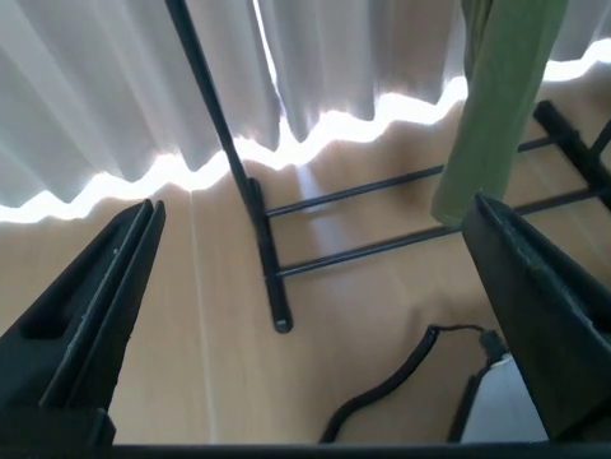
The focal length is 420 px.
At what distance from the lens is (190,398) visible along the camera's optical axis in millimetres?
792

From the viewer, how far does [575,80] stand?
106.8cm

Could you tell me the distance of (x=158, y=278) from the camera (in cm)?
93.7

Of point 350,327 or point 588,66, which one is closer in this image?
point 350,327

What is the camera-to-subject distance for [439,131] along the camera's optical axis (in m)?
1.052

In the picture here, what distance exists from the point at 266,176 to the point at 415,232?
0.385 m

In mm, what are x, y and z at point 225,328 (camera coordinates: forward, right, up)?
(856, -168, -206)

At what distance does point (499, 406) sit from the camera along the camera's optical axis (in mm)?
538

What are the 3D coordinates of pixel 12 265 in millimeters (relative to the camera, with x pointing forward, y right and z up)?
(1029, -767, -95)

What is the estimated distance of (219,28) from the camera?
2.432 feet

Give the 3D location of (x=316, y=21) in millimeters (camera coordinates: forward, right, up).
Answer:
(783, 19, 396)

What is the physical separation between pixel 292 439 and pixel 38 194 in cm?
84.3

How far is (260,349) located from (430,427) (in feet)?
1.110

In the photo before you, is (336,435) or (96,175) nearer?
(336,435)

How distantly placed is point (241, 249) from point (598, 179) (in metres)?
0.790

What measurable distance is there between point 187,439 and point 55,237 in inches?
25.58

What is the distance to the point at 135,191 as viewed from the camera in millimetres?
1064

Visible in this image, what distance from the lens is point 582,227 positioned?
89.0cm

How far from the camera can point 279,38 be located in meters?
0.775

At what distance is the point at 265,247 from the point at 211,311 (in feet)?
0.588
